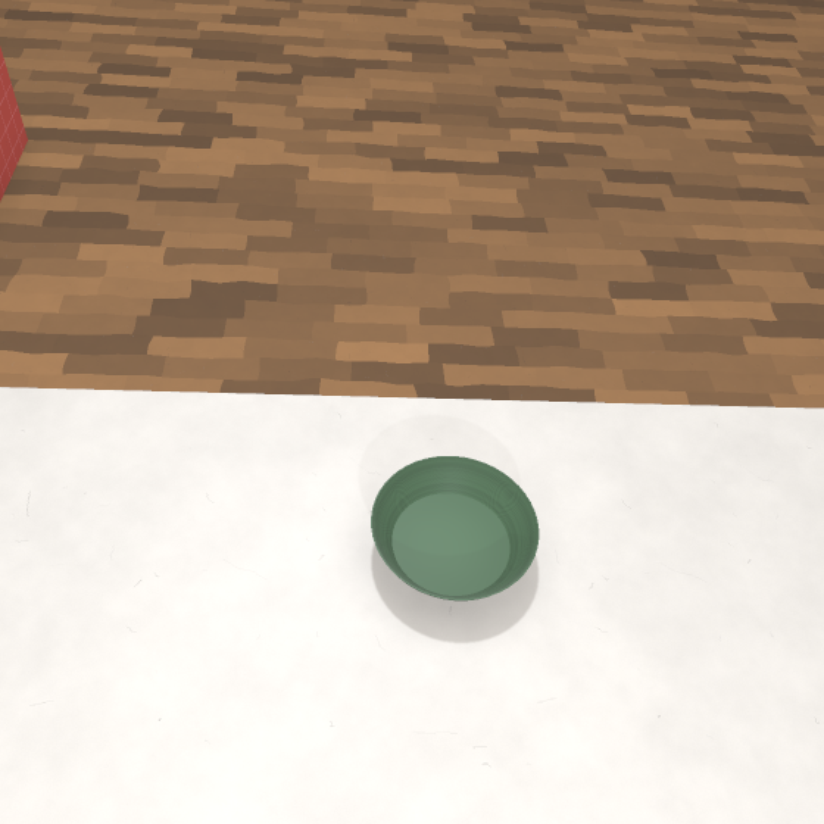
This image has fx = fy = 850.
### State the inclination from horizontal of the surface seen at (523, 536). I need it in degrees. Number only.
57

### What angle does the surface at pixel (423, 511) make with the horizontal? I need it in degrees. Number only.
0

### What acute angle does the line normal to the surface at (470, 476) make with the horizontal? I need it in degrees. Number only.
32

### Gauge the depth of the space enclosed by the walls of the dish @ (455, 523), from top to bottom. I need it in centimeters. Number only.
3

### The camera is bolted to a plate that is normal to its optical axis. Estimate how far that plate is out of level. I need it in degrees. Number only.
40

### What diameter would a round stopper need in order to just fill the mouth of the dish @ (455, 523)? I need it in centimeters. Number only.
12

